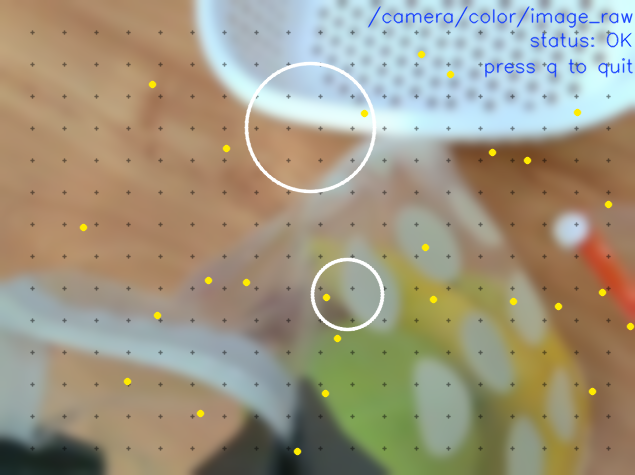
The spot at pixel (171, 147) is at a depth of 45 centimetres.
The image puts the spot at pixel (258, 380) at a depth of 13 centimetres.
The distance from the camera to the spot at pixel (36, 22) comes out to 50 centimetres.
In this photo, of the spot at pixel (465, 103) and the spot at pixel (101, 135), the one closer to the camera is the spot at pixel (465, 103).
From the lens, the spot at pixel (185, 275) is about 43 centimetres away.
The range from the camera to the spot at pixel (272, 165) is 43 centimetres.
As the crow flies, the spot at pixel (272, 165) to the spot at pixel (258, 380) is 31 centimetres.
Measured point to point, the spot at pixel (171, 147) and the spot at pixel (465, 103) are 19 centimetres apart.
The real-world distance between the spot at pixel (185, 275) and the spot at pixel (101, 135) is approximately 12 centimetres.
